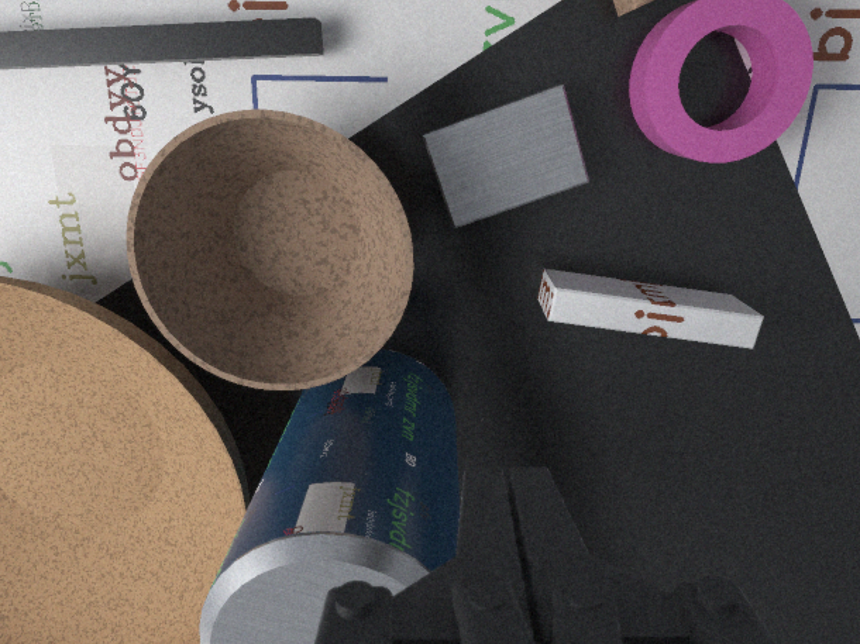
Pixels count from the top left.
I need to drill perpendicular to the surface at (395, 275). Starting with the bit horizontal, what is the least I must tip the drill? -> 21 degrees
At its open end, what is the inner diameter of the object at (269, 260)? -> 3.4 in
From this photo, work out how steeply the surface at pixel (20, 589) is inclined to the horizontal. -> 35 degrees
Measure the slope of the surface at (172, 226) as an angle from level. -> 64 degrees
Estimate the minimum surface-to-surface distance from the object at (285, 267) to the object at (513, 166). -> 0.9 in
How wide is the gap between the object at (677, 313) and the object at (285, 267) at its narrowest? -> 2.1 in
